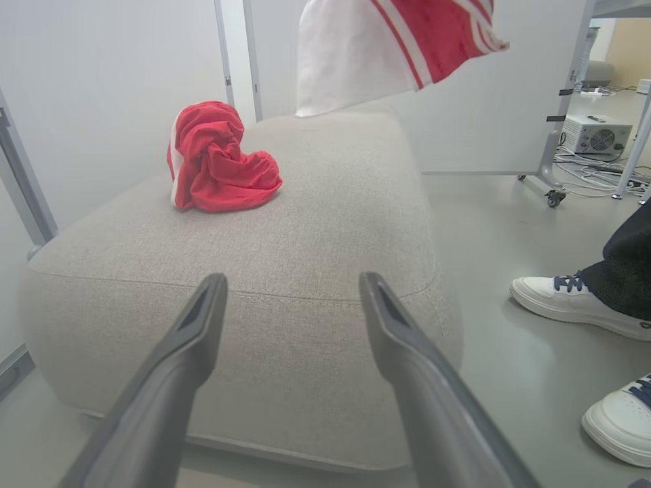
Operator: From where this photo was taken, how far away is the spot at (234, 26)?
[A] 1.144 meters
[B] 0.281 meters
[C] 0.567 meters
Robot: A
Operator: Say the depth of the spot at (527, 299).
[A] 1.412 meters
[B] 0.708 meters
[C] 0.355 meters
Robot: B
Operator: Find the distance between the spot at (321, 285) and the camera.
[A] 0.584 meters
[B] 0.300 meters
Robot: B
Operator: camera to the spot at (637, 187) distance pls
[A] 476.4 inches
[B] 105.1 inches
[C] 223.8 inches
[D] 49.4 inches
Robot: D
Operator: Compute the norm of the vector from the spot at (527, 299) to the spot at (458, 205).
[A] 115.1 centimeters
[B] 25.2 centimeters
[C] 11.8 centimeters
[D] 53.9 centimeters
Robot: D
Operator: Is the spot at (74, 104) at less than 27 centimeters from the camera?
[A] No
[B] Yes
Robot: A
